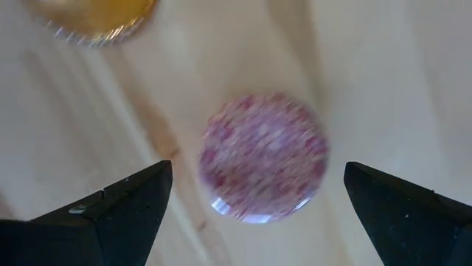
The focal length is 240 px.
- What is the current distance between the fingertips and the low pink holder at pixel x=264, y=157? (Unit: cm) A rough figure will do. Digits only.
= 1
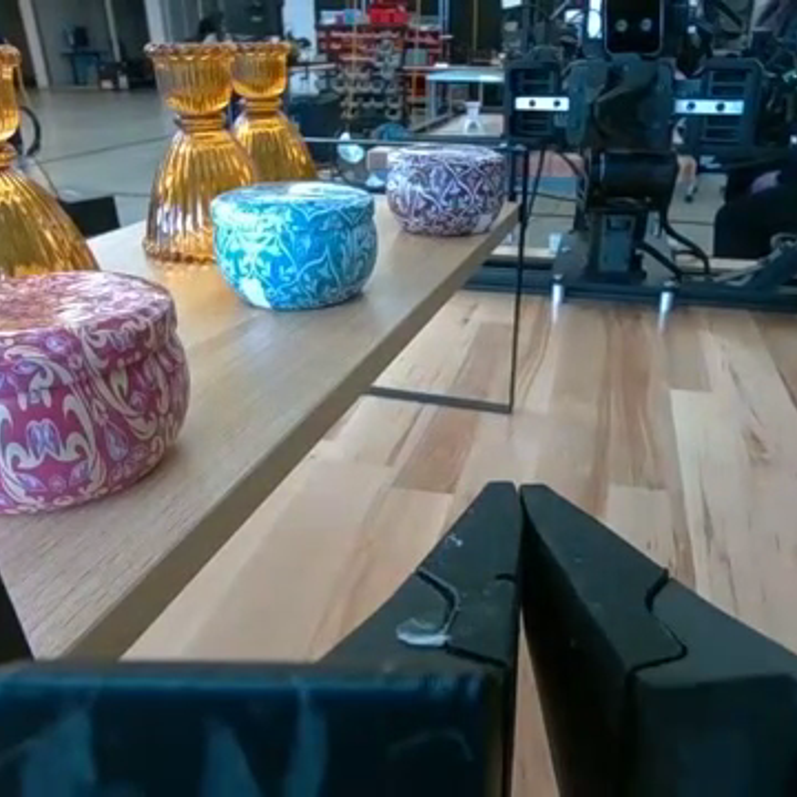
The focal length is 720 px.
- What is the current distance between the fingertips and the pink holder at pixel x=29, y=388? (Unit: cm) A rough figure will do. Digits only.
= 10
